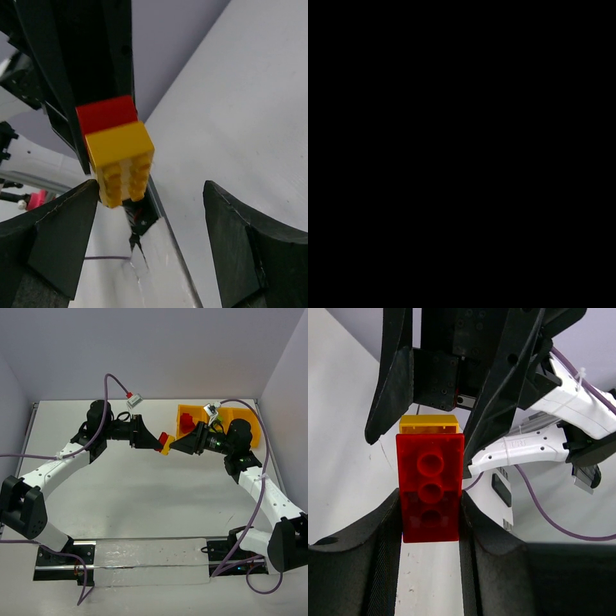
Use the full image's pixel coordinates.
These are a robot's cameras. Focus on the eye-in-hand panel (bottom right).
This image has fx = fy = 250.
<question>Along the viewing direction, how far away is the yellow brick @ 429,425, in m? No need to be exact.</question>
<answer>That's 0.12 meters.</answer>
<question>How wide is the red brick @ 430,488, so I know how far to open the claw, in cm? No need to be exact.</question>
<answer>It's about 3 centimeters across.</answer>
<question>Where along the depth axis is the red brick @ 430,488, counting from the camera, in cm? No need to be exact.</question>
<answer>Depth: 12 centimeters.</answer>
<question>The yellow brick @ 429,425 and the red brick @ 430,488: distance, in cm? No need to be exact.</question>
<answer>Close to 3 centimeters.</answer>
